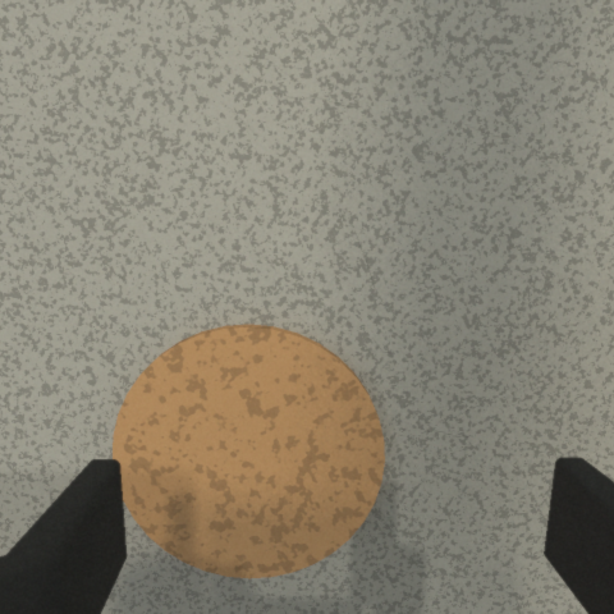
Prompt: can u tell if the coaster seen at (x=248, y=452) is left or right of gripper
Reply in plain English.
Response: The coaster seen at (x=248, y=452) is positioned to the gripper's left.

Prompt: left or right of the gripper, the surface at (x=175, y=555)? Reply in plain English.
Response: For alignment with the surface at (x=175, y=555), the direction of travel is left.

Prompt: If I wanted my jaws lined up with the surface at (x=28, y=8), how far would I slide sideways, in m? Reply in plain English.
Response: The horizontal offset in the image from the tool tip to the surface at (x=28, y=8) is 0.079 m left.

Prompt: At what distance from the camera does the surface at (x=175, y=555) appear, in m? Reply in plain English.
Response: From the viewpoint of this photo, the surface at (x=175, y=555) is 0.160 m away.

